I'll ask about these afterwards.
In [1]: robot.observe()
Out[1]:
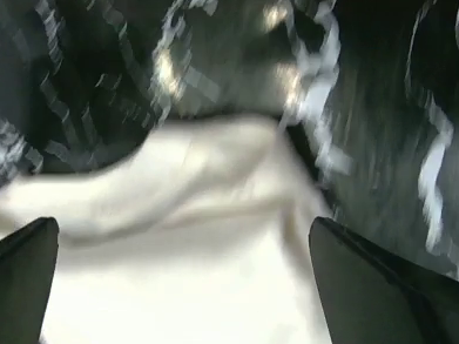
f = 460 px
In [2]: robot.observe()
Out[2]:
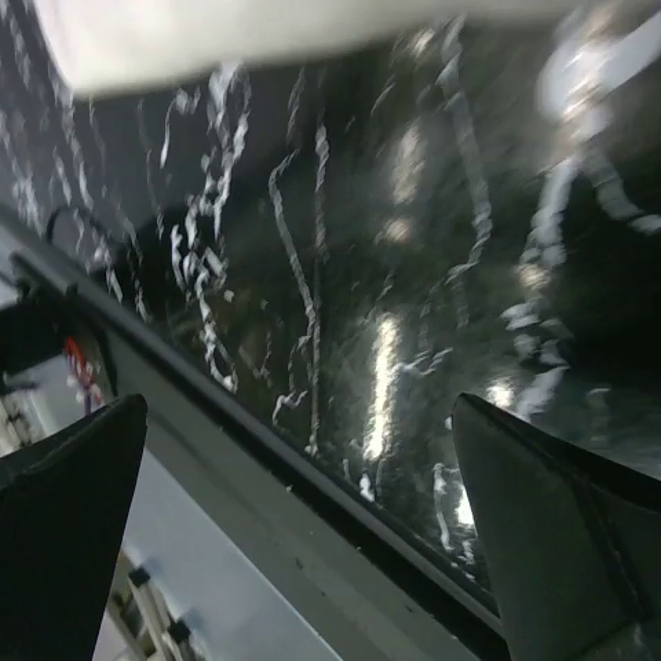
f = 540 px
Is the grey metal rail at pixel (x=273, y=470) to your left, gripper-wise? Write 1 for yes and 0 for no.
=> 1
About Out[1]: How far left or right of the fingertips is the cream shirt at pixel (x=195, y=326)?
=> 6 mm right
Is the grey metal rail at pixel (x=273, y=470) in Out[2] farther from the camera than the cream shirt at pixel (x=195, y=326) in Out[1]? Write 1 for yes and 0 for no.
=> 1
